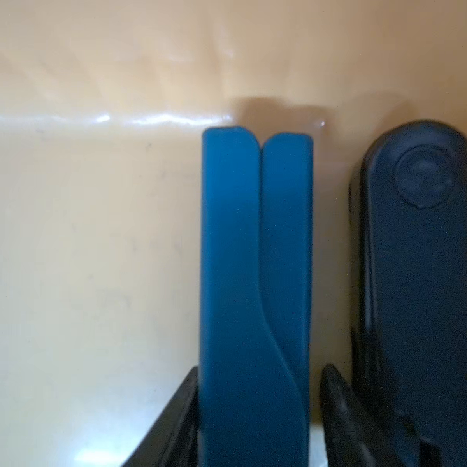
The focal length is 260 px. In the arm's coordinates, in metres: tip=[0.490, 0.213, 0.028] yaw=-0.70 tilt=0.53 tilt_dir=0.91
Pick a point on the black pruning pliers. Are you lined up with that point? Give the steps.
Black pruning pliers: at (423, 283)
Where the gripper would land: (266, 381)
Offset right in the image ≈ 0.042 m
Offset up in the image ≈ 0.037 m
Image right, in the arm's axes = (cos(yaw), sin(yaw)) = (cos(-0.70), sin(-0.70)) = (0.765, -0.644)
Image up, in the arm's axes = (-sin(yaw), cos(yaw)) = (0.644, 0.765)
Move = offset right × image right + offset up × image up = 0.042 × (0.765, -0.644) + 0.037 × (0.644, 0.765) = (0.056, 0.001) m
Target = tip + move = (0.490, 0.213) + (0.056, 0.001) = (0.546, 0.214) m
Length of the move = √(0.056² + 0.001²) = 0.056 m
Lined up (within 0.02 m)? 0.056 ≥ 0.02, so no
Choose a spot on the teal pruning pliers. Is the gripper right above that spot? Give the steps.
Teal pruning pliers: at (257, 283)
Where the gripper would land: (266, 381)
Offset right in the image ≈ -0.002 m
Offset up in the image ≈ 0.036 m
Image right, in the arm's axes = (cos(yaw), sin(yaw)) = (cos(-0.70), sin(-0.70)) = (0.765, -0.644)
Image up, in the arm's axes = (-sin(yaw), cos(yaw)) = (0.644, 0.765)
Move = offset right × image right + offset up × image up = -0.002 × (0.765, -0.644) + 0.036 × (0.644, 0.765) = (0.022, 0.029) m
Target = tip + move = (0.490, 0.213) + (0.022, 0.029) = (0.512, 0.242) m
Length of the move = √(0.022² + 0.029²) = 0.036 m
Lined up (within 0.02 m)? 0.036 ≥ 0.02, so no
